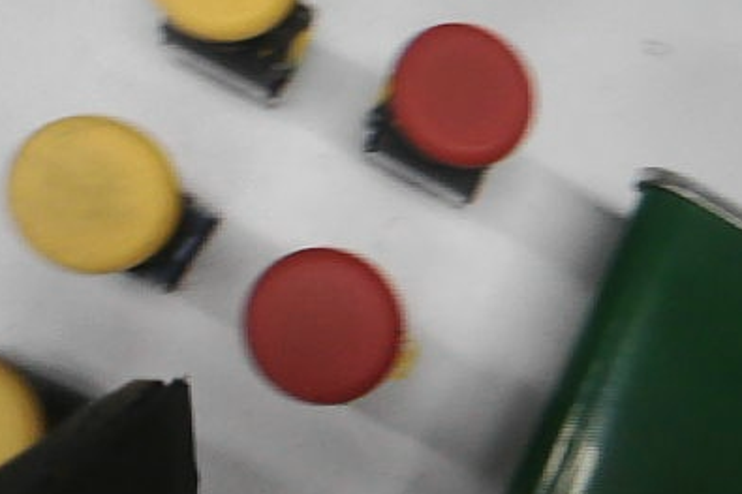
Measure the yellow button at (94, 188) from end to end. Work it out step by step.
Actual size: about 3.6 cm
Edges: (94, 117), (94, 271)
Size in the image = 271 - 117 = 154 px
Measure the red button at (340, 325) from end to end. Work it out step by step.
Actual size: about 3.6 cm
Edges: (247, 325), (402, 325)
Size in the image = 402 - 247 = 155 px
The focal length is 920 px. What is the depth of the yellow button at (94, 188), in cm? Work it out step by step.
Depth = focal length * actual size / size in the image = 920 * 3.6 / 154 = 21.5 cm
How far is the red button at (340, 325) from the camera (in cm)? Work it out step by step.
Depth = focal length * actual size / size in the image = 920 * 3.6 / 155 = 21.4 cm
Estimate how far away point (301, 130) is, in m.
0.296
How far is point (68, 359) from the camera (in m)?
0.275
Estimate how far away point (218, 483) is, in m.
0.279
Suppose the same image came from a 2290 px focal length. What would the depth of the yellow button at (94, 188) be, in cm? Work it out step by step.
Depth = focal length * actual size / size in the image = 2290 * 3.6 / 154 = 53.5 cm
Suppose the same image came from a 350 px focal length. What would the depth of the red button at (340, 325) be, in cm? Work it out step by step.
Depth = focal length * actual size / size in the image = 350 * 3.6 / 155 = 8.1 cm
